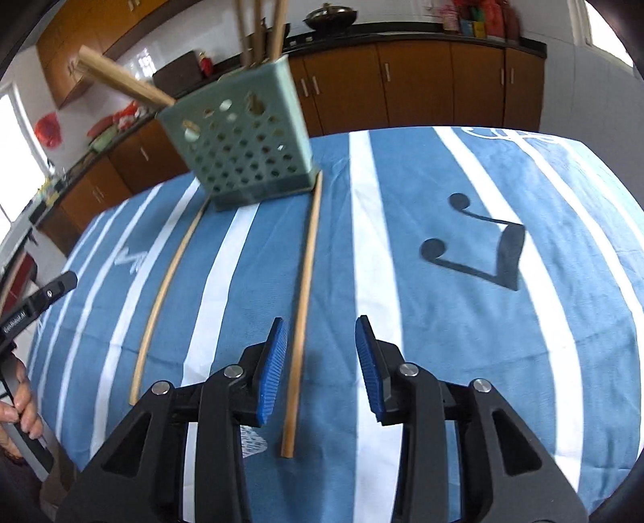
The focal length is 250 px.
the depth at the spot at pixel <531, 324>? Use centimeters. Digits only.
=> 12
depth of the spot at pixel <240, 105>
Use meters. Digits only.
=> 0.18
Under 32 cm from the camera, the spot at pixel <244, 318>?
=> Yes
